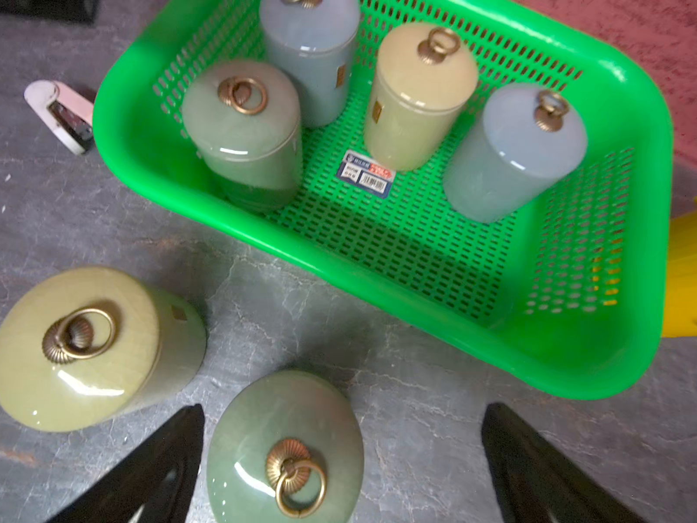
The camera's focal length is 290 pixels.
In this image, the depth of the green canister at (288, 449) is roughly 5.6 inches.
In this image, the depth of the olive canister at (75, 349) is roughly 5.5 inches.
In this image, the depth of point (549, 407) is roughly 10.2 inches.
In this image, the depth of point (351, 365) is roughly 9.8 inches.
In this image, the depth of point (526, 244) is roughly 11.4 inches.
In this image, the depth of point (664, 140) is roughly 8.8 inches.
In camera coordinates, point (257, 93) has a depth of 7.5 inches.
